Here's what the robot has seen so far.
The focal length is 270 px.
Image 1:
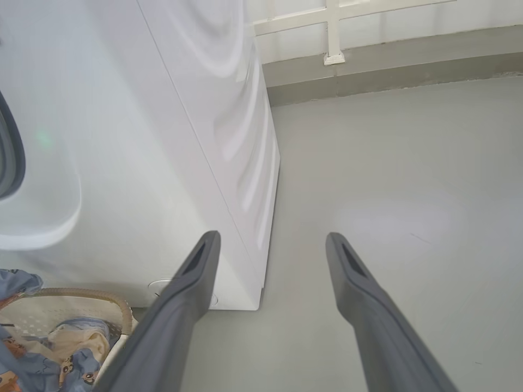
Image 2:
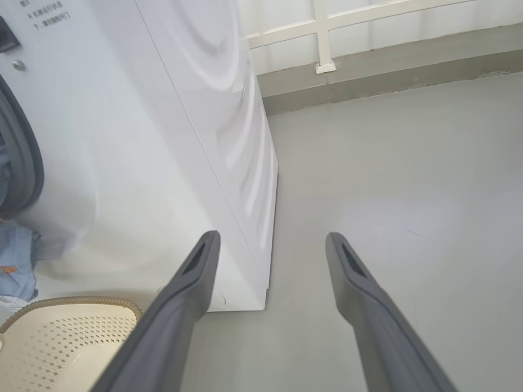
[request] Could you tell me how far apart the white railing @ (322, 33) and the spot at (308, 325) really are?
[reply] Approximately 67.5 centimeters.
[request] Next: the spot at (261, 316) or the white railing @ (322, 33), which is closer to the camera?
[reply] The spot at (261, 316) is in front.
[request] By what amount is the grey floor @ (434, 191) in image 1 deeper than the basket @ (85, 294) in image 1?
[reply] Just about 12.8 centimeters.
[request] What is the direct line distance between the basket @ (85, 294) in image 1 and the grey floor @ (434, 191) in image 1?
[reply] About 53.0 centimeters, straight-line.
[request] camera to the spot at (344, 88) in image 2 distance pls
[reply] The spot at (344, 88) in image 2 sits about 68.5 centimeters away.
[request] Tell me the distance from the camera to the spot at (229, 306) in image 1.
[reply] The spot at (229, 306) in image 1 sits about 35.4 centimeters away.
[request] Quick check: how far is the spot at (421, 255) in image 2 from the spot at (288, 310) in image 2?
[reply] I get 21.1 centimeters.
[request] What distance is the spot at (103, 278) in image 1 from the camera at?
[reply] 33.4 centimeters.
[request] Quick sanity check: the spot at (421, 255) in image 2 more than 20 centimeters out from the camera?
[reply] Yes.
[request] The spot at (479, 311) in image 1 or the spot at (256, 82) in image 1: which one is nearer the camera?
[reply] Closer: the spot at (479, 311) in image 1
